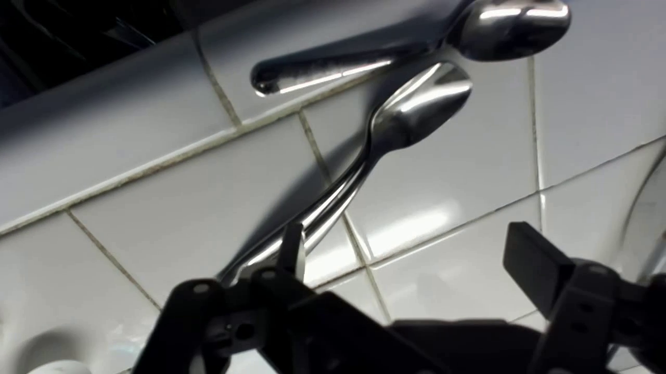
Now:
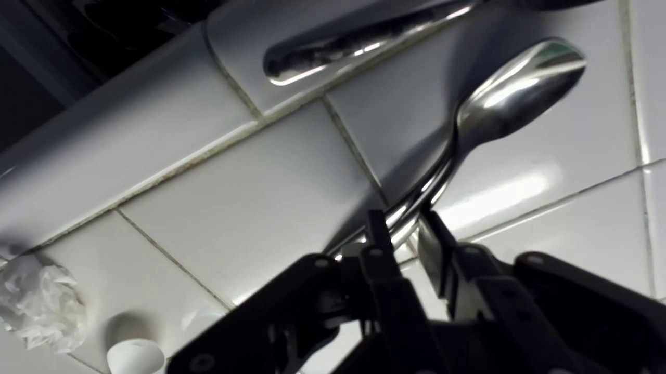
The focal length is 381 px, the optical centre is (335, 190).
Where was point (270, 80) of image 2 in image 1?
[255, 91]
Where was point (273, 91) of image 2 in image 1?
[255, 102]
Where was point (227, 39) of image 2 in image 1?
[219, 49]
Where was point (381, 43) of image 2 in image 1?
[356, 70]
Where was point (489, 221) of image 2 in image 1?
[427, 233]
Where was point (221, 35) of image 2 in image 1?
[214, 45]
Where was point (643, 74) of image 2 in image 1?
[542, 118]
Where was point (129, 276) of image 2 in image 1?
[65, 287]
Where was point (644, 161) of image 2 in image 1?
[540, 187]
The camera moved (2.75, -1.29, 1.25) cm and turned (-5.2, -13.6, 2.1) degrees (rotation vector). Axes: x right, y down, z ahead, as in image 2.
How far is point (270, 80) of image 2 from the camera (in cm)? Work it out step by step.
Match in image 1: (255, 91)
Lens distortion: small
Corrected for the turn = (255, 91) rotated by (5.2, 13.6, -2.1) degrees = (341, 57)
Shift in x = 341 − 270 = 71 px
Pixels from centre = 341 − 335 = 6 px
Depth = (focal length × move right − pixels from centre × move ahead) / shift = (381 × 2.75 − 6 × 1.25) / 71 = (1047.75 − 7.5) / 71 = 1040.25 / 71 = 14.7 cm
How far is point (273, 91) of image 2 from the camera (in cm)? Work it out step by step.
Match in image 1: (255, 102)
Lens distortion: small
Corrected for the turn = (255, 102) rotated by (5.2, 13.6, -2.1) degrees = (342, 68)
Shift in x = 342 − 273 = 69 px
Pixels from centre = 342 − 335 = 7 px
Depth = (focal length × move right − pixels from centre × move ahead) / shift = (381 × 2.75 − 7 × 1.25) / 69 = (1047.75 − 8.75) / 69 = 1039 / 69 = 15.1 cm
